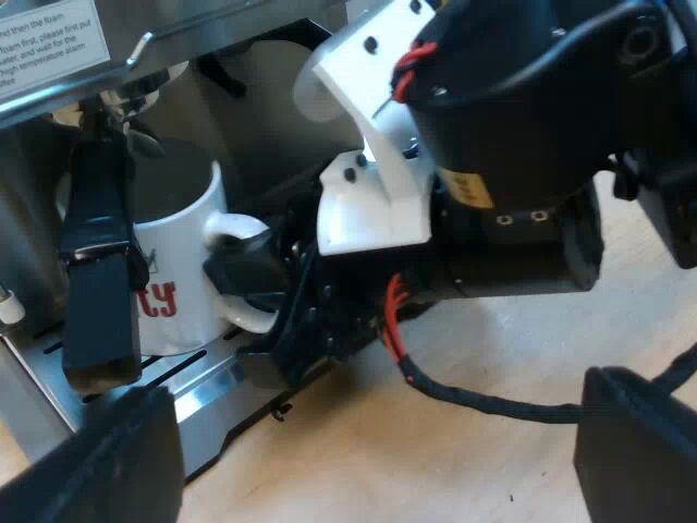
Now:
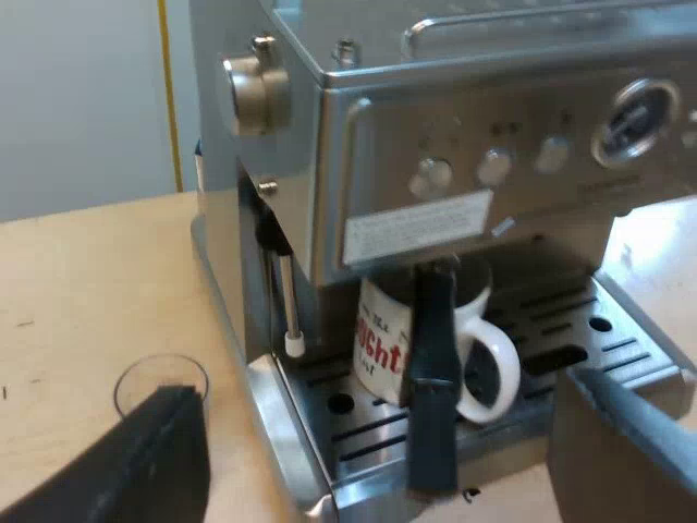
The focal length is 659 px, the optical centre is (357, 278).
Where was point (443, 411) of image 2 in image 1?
[110, 277]
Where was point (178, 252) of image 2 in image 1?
out of view
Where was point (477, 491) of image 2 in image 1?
[289, 407]
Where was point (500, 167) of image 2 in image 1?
out of view
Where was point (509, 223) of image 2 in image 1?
[145, 40]
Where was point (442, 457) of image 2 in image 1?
[108, 326]
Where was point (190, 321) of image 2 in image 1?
out of view
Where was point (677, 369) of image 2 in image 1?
hidden
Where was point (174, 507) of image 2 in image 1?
on the gripper
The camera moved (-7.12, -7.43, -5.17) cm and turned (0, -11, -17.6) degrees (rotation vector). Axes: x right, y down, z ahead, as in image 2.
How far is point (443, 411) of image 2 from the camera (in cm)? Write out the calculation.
Same point in image 1: (110, 277)
Lens distortion: small
Corrected for the turn = (110, 277) rotated by (0, 11, 17.6) degrees = (255, 225)
Shift in x = 255 − 443 = -188 px
Pixels from centre = 255 − 357 = -102 px
Depth = (focal length × move right − pixels from centre × move ahead) / shift = (659 × (-7.12) − (-102) × (-5.17)) / (-188) = (-4692.08 − 527.34) / (-188) = -5219.42 / (-188) = 27.8 cm
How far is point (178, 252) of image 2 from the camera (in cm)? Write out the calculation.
Same point in image 1: out of view, so can't triangulate
Estimated depth ≈ 61.8 cm
